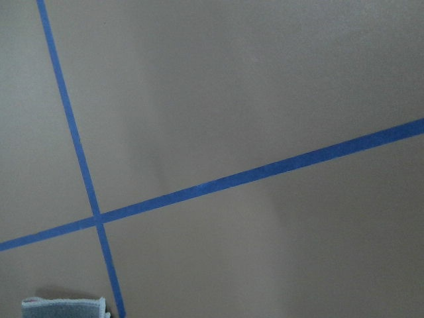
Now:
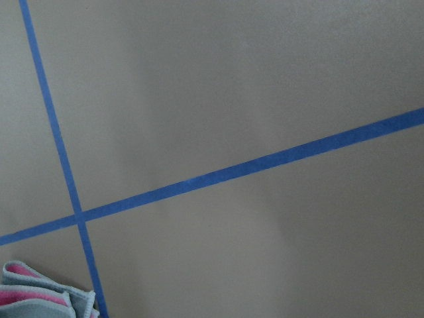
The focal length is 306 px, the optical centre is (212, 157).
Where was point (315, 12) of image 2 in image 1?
[319, 29]
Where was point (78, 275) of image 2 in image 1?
[96, 273]
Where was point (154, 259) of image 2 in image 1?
[168, 259]
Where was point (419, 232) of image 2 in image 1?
[417, 235]
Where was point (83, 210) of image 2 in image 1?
[101, 212]
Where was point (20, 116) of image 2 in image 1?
[42, 123]
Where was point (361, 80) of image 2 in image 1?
[363, 93]
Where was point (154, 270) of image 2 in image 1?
[168, 269]
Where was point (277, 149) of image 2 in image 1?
[284, 156]
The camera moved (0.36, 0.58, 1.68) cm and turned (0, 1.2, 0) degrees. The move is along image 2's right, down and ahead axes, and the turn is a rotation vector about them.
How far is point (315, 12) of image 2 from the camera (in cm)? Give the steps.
Same point in image 1: (319, 29)
Lens distortion: small
With the camera's turn undone = (319, 29) rotated by (0, -1.2, 0) degrees = (312, 30)
Parallax in y = 30 - 12 = 18 px
Pixels from centre = 30 - 157 = -127 px
Depth = (focal length * move down - pixels from centre * move ahead) / parallax = (306 * 0.58 - (-127) * 1.68) / 18 = (177.48 - (-213.36)) / 18 = 390.84 / 18 = 21.7 cm
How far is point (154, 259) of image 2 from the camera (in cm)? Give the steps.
Same point in image 1: (168, 259)
Lens distortion: small
With the camera's turn undone = (168, 259) rotated by (0, -1.2, 0) degrees = (161, 259)
Parallax in x = 161 - 154 = 7 px, too small to triangulate
Depth by eye ≈ 26.9 cm
